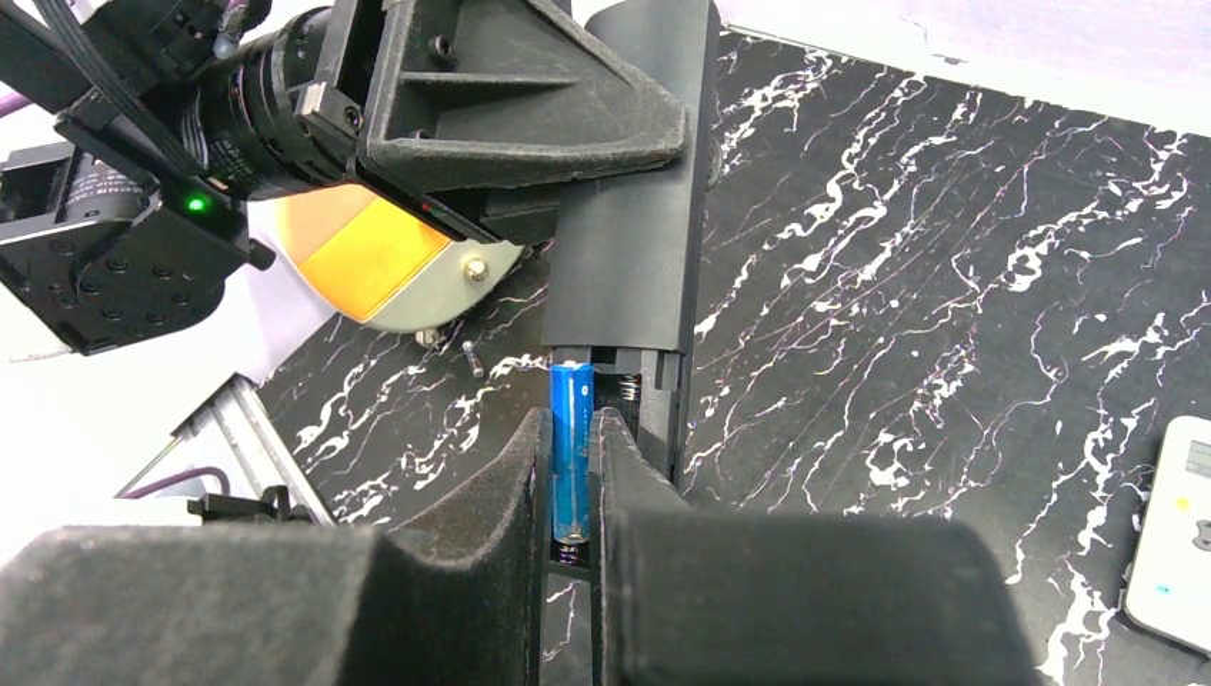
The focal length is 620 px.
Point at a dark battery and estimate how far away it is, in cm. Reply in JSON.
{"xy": [474, 358], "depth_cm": 61.2}
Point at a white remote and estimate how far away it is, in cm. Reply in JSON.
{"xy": [1178, 536], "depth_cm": 34.3}
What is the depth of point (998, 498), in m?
0.401
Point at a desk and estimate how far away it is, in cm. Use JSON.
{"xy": [914, 256], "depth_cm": 51.5}
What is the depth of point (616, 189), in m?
0.151
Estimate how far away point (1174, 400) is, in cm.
39.8
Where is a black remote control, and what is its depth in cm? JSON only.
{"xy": [646, 173], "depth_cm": 14.9}
